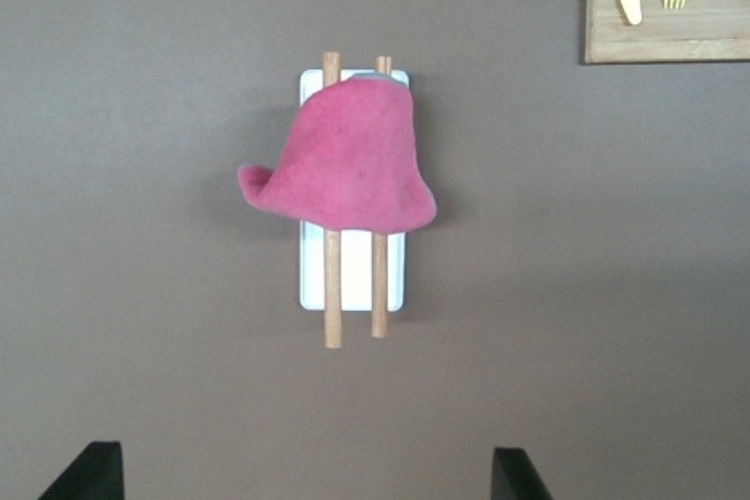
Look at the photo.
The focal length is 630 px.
Input: The crimson-pink cloth at column 348, row 173 remains still. In the picture, must the wooden stick at column 330, row 62 travel down or up to get to it?
(a) up
(b) down
Output: b
Input: Comparing the gripper with the crimson-pink cloth at column 348, row 173, is the gripper the one farther to the right?
(a) No
(b) Yes
Output: a
Input: Would the fingertips undershoot the level of the wooden stick at column 330, row 62 were the gripper moved 20 cm forward along its axis?
(a) No
(b) Yes
Output: b
